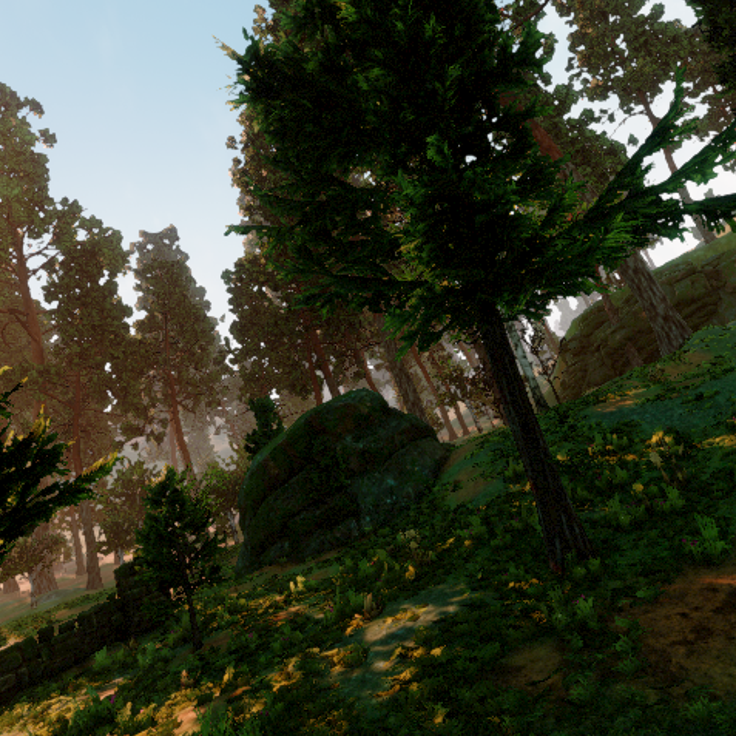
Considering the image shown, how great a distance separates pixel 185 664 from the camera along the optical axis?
375 inches

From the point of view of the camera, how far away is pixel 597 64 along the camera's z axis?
42797 mm

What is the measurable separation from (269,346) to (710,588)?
138 feet

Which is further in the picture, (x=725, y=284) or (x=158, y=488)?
(x=725, y=284)

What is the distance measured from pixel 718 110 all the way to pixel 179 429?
63.8 metres

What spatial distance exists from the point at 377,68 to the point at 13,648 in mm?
14848

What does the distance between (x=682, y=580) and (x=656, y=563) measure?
63 cm

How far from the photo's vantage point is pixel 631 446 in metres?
12.2

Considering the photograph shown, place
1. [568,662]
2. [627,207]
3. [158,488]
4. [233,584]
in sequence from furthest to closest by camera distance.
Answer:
[233,584], [158,488], [627,207], [568,662]

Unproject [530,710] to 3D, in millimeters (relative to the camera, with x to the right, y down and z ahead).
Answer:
(1305, 2728, 4222)

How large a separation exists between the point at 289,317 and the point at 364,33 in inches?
1376

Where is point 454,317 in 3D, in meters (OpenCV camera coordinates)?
(1.16, -0.71, 6.56)

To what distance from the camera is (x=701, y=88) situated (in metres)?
47.3

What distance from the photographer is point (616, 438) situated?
12245mm

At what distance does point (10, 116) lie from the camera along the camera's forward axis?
54.5 meters

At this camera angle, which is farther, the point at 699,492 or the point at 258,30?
the point at 258,30

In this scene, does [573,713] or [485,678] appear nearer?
[573,713]

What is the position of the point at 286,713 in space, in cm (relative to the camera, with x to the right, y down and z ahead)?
(-81, 340, 524)

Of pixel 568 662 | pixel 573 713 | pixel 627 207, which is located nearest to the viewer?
pixel 573 713

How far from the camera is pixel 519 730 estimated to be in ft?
13.2

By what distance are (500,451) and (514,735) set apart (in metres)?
12.6

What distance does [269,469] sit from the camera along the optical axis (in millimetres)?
18553

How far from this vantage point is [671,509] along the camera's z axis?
27.5ft
